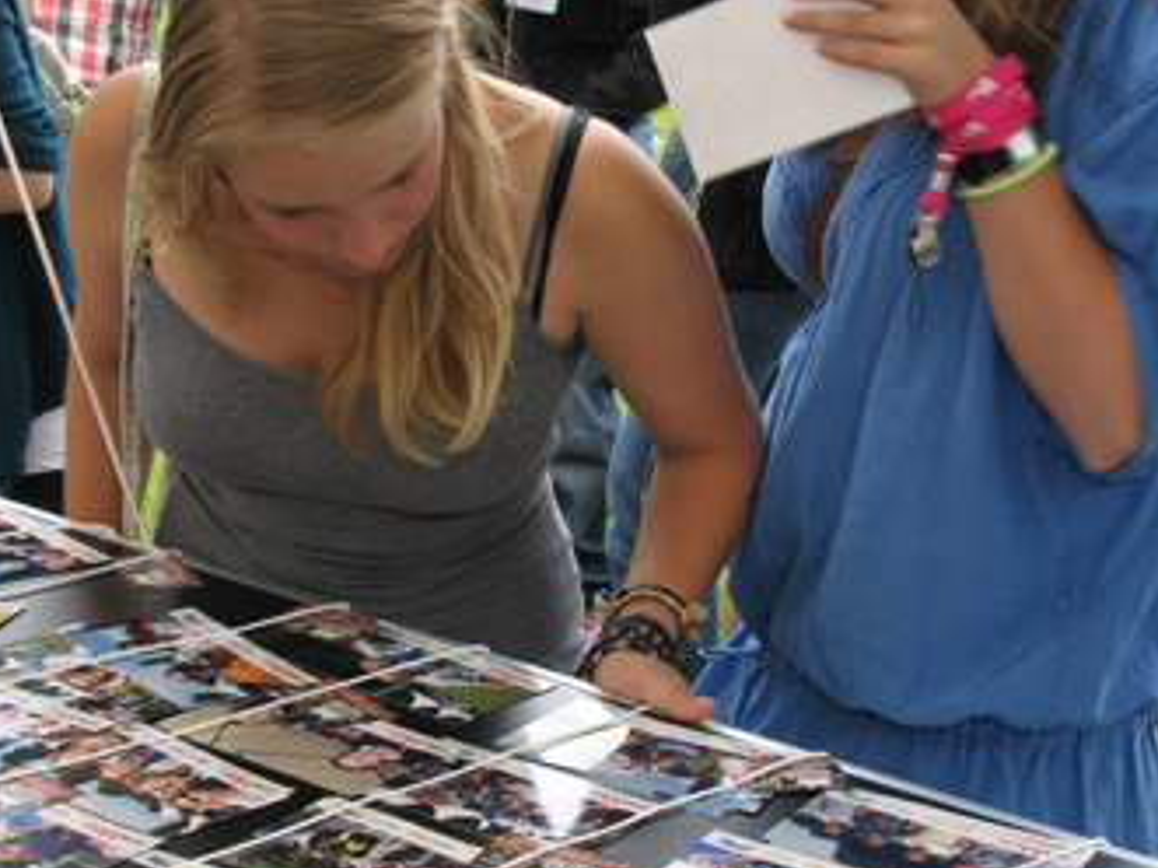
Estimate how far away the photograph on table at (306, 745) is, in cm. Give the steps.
Endpoints: (185, 736), (462, 761)
True size ~ 18.6 cm
Size in pixels = sqrt((462 - 185)**2 + (761 - 736)**2) = 278 px
Focal length ~ 1750 px
Distance from the camera = focal length * true size / size in pixels = 1750 * 18.6 / 278 = 117.1 cm
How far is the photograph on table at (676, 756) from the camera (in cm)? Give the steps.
Endpoints: (534, 719), (827, 788)
True size ~ 20.2 cm
Size in pixels = sqrt((827 - 534)**2 + (788 - 719)**2) = 301 px
Distance from the camera = focal length * true size / size in pixels = 1750 * 20.2 / 301 = 117.4 cm
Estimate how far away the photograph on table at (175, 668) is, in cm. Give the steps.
Endpoints: (76, 702), (302, 674)
True size ~ 16.9 cm
Size in pixels = sqrt((302 - 76)**2 + (702 - 674)**2) = 228 px
Distance from the camera = focal length * true size / size in pixels = 1750 * 16.9 / 228 = 129.7 cm
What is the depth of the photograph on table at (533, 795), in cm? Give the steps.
Endpoints: (379, 798), (652, 814)
True size ~ 17.1 cm
Size in pixels = sqrt((652 - 379)**2 + (814 - 798)**2) = 273 px
Distance from the camera = focal length * true size / size in pixels = 1750 * 17.1 / 273 = 109.6 cm
